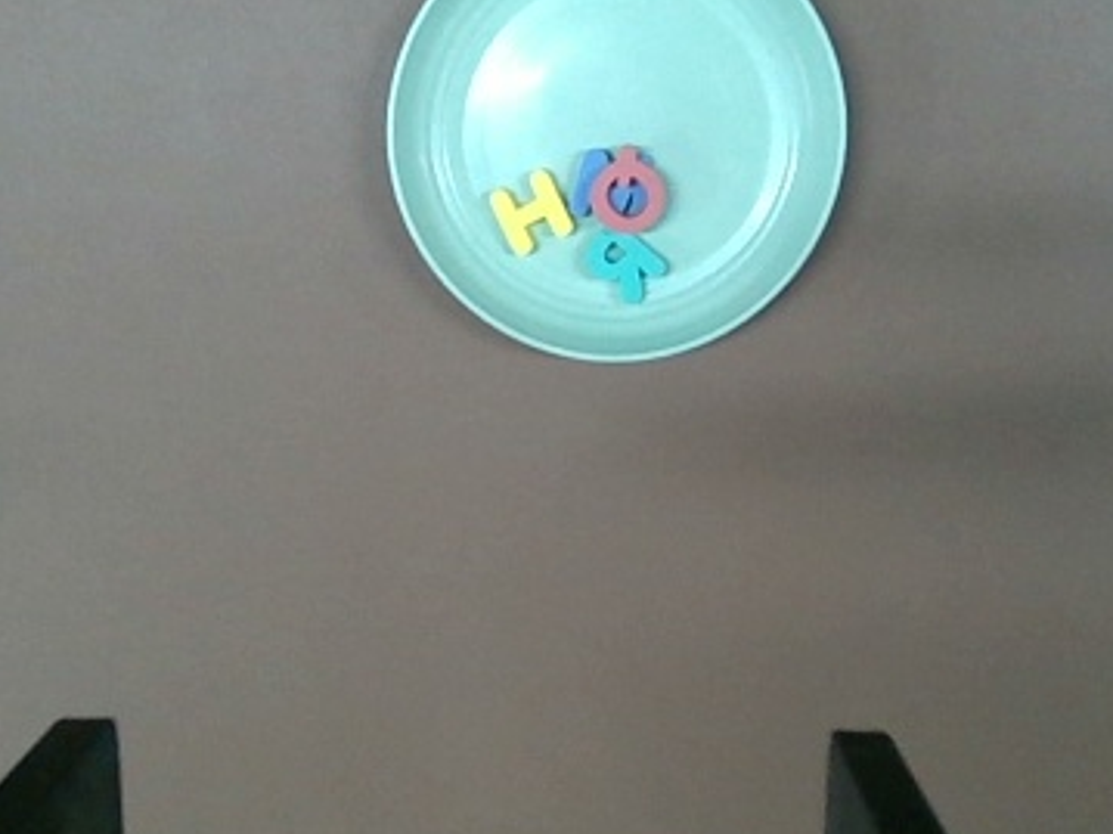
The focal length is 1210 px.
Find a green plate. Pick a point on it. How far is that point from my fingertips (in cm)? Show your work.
Where the fingertips would meet: pixel (476, 789), depth ≈ 16.4 cm
Green plate: pixel (733, 48), depth ≈ 53.3 cm
Forward = object depth - fingertip depth = 53.3 - 16.4 = 36.9 cm
Right of the fingertips ≈ 9.1 cm
Down from the fingertips ≈ -19.0 cm
Distance = √(forward² + right² + down²) = √(36.9² + 9.1² + (-19.0)²) = 42.5 cm
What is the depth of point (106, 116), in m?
0.560
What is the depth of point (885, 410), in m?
0.565
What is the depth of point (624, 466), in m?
0.577
